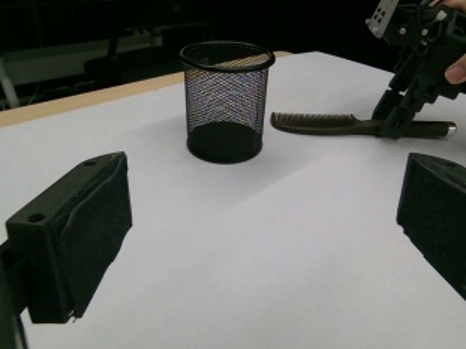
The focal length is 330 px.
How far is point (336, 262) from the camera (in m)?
0.234
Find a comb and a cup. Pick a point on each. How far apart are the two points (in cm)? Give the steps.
Comb: pixel (316, 122), depth: about 39.1 cm
Cup: pixel (227, 102), depth: about 29.3 cm
Difference in the image plane: about 10.3 cm
Depth difference = 39.1 - 29.3 = 9.8 cm
Distance = sqrt(difference in the image plane^2 + depth difference^2) = sqrt(10.3^2 + 9.8^2) = 14.2 cm
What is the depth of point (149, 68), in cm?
120.3
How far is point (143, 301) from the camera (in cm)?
20.1
